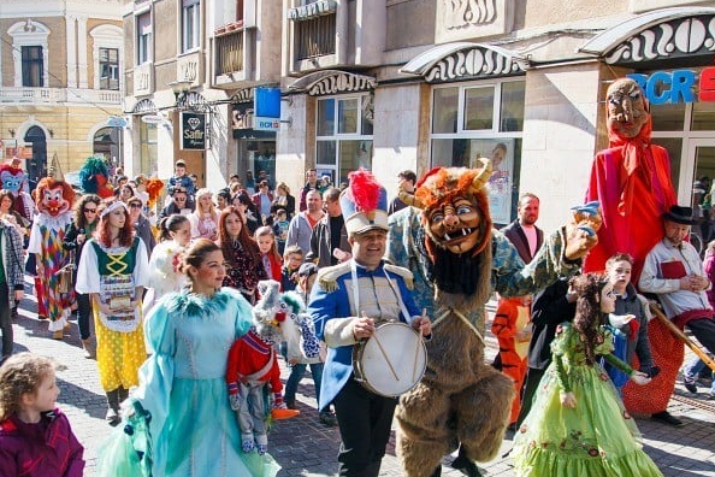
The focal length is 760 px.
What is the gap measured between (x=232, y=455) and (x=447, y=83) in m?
10.5

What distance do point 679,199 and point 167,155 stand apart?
1633cm

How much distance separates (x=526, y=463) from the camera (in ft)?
17.5

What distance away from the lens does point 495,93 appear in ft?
41.2

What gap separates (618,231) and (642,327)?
36.6 inches

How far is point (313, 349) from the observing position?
4329mm

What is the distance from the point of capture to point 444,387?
4.70m

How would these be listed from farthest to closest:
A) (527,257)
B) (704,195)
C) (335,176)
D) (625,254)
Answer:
(335,176)
(704,195)
(527,257)
(625,254)

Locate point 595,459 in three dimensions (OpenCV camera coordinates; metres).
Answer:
(1.61, 1.50, 5.12)

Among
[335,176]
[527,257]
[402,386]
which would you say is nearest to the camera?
[402,386]

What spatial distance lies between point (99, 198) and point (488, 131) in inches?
259

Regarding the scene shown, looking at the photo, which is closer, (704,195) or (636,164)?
(636,164)

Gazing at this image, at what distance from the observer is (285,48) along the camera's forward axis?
55.3ft

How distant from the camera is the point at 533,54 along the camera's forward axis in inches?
450

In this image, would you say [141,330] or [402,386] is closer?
[402,386]

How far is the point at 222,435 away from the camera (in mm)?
3764

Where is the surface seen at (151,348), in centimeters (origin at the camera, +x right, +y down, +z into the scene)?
(-105, 56, 378)

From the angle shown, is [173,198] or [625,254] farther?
[173,198]

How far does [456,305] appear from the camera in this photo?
470 cm

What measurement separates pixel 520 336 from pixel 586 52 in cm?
490

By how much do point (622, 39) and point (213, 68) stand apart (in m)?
12.4

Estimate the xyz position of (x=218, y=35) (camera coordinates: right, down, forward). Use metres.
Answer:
(-3.53, -5.11, 19.39)

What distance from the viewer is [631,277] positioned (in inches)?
242
